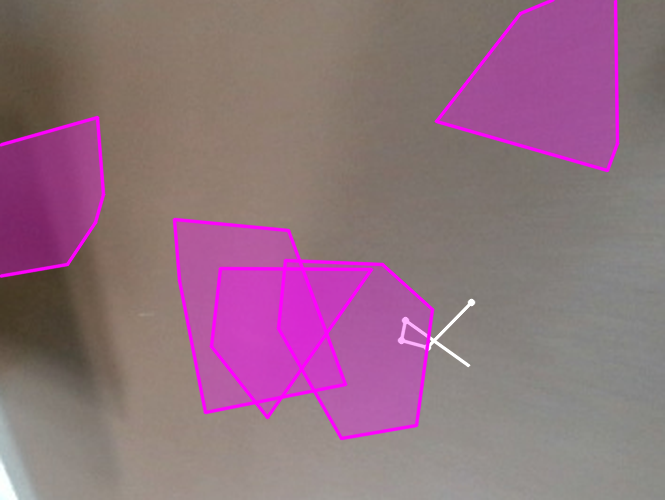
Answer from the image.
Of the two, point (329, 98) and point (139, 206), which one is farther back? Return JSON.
{"answer": "point (139, 206)"}
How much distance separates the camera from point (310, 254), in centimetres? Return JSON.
{"answer_cm": 29.9}
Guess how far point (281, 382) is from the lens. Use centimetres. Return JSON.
{"answer_cm": 34.4}
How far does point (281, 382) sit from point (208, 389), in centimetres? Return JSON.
{"answer_cm": 5.4}
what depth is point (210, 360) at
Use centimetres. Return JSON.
{"answer_cm": 36.6}
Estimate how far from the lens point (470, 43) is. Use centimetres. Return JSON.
{"answer_cm": 22.8}
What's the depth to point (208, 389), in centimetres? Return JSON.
{"answer_cm": 37.9}
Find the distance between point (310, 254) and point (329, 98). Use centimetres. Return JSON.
{"answer_cm": 6.7}
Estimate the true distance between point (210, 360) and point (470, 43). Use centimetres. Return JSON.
{"answer_cm": 20.8}
